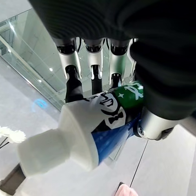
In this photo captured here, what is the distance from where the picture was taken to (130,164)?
78.4 cm

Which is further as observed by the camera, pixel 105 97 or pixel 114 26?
pixel 105 97

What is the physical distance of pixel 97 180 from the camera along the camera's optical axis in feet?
2.12

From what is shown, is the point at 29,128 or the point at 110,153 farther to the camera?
the point at 29,128

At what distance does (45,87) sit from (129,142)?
1.952 feet

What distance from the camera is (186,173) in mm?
1041

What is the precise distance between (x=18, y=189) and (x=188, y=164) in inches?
51.13

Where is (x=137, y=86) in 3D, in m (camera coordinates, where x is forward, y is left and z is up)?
(0.098, -0.032, 0.009)

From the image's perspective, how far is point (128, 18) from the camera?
54 mm

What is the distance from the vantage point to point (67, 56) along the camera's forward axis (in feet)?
0.44

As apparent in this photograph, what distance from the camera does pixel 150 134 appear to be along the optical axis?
0.08 meters

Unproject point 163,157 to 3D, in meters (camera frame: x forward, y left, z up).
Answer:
(0.942, -0.524, -0.478)

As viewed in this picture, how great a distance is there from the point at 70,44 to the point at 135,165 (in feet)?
2.97

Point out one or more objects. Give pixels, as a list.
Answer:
- white cap [41,153]

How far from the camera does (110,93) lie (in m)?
0.10

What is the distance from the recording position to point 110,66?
6.06 inches

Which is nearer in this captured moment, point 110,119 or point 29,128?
point 110,119

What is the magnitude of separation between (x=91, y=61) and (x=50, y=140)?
10.9 cm
